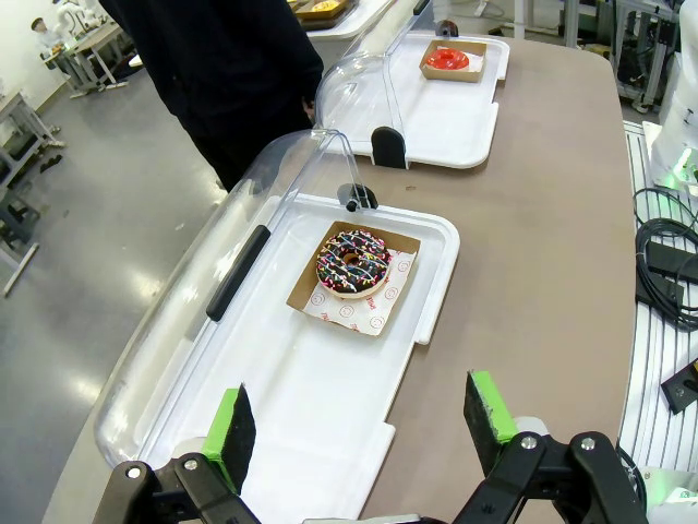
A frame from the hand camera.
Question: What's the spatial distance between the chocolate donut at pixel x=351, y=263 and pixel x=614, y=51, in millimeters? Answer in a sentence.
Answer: The segment joining the chocolate donut at pixel x=351, y=263 and pixel x=614, y=51 has a length of 2323 mm.

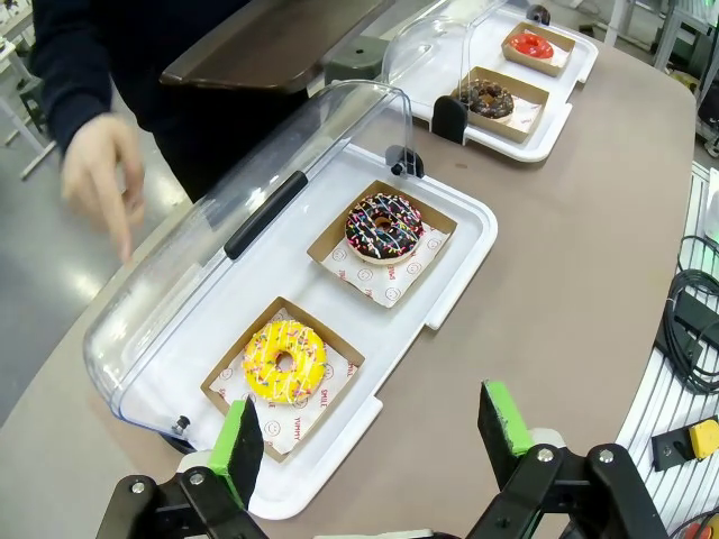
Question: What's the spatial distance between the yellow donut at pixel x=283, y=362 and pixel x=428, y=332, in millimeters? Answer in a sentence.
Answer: The segment joining the yellow donut at pixel x=283, y=362 and pixel x=428, y=332 has a length of 171 mm.

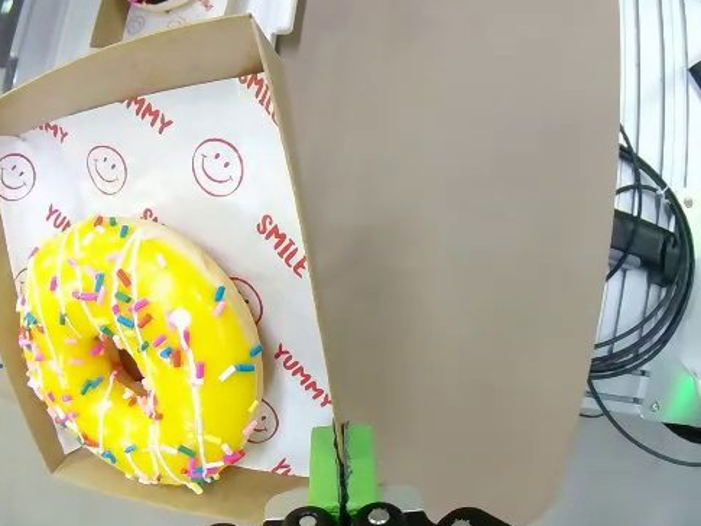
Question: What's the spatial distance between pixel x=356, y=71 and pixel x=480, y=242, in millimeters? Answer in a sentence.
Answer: The segment joining pixel x=356, y=71 and pixel x=480, y=242 has a length of 159 mm.

